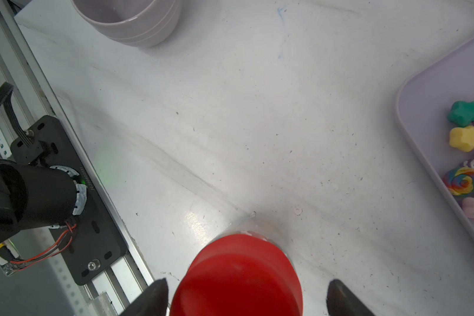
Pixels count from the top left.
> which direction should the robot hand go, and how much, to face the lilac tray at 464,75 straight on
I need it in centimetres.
22.1 centimeters to the right and 8.4 centimeters up, roughly.
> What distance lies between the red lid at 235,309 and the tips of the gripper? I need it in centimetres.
Looks like 1.0 centimeters.
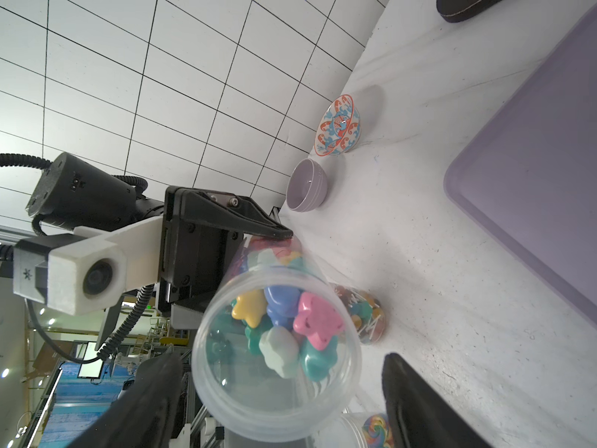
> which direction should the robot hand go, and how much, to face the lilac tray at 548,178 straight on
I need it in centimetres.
25.4 centimeters to the right and 1.8 centimeters up, roughly.
